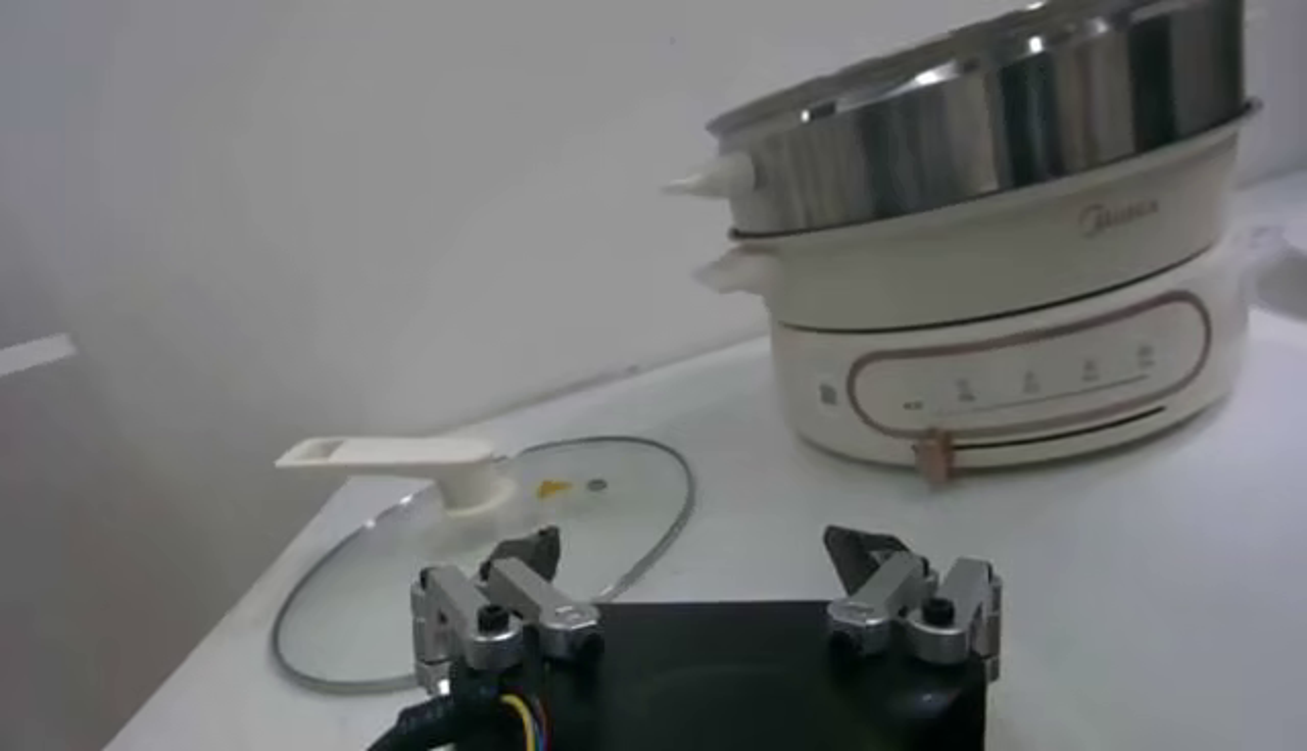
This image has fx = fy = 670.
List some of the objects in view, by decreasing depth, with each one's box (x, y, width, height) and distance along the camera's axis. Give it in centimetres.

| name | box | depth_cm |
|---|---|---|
| glass pot lid | [272, 437, 424, 257] | 45.6 |
| white electric cooker | [670, 0, 586, 480] | 30.8 |

